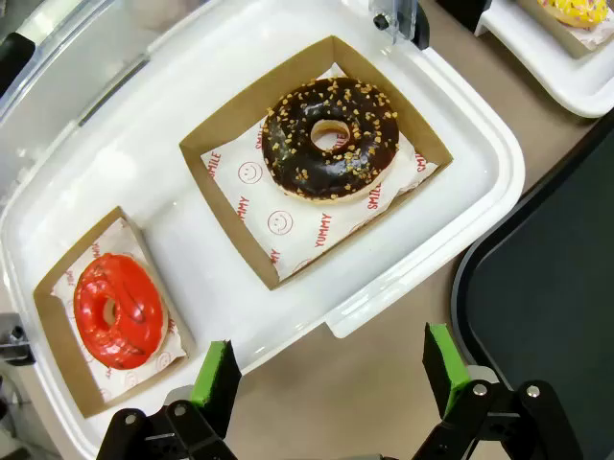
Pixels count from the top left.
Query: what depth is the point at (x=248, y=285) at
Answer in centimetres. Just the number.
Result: 24.7
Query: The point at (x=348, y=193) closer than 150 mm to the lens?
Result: no
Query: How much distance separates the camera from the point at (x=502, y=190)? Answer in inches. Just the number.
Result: 8.1
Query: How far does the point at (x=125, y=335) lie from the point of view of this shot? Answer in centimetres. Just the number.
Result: 22.3
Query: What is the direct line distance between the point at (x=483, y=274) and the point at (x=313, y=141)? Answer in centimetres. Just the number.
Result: 15.0
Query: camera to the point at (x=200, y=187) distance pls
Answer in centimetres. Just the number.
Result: 23.8
